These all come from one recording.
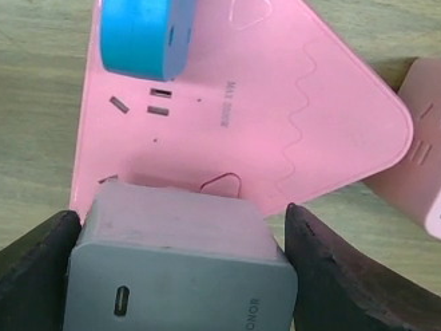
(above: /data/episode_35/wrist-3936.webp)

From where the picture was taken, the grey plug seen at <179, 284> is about 12.3 centimeters away.
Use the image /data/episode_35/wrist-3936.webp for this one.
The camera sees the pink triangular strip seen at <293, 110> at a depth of 18.0 centimeters.
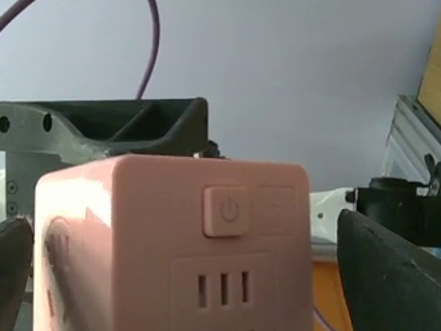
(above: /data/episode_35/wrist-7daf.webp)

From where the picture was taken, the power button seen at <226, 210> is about 12.9 centimeters away.
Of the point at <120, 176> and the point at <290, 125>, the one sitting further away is the point at <290, 125>.
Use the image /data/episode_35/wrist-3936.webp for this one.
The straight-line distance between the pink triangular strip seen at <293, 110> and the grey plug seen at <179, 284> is 8.1 centimeters.
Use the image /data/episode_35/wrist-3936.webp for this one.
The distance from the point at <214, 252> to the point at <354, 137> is 7.7 centimeters.
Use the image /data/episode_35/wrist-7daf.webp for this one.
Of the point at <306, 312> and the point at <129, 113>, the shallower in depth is the point at <306, 312>.
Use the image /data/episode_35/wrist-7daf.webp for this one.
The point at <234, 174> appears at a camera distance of 13.3 centimeters.
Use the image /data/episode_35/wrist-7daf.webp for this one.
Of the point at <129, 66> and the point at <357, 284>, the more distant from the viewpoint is the point at <129, 66>.
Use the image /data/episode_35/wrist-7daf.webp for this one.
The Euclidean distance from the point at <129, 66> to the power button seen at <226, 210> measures 72.1 centimeters.
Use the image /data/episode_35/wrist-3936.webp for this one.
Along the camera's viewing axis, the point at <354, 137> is 18.0 centimeters out.
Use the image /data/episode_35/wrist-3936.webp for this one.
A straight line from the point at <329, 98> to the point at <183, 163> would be 5.5 centimeters long.
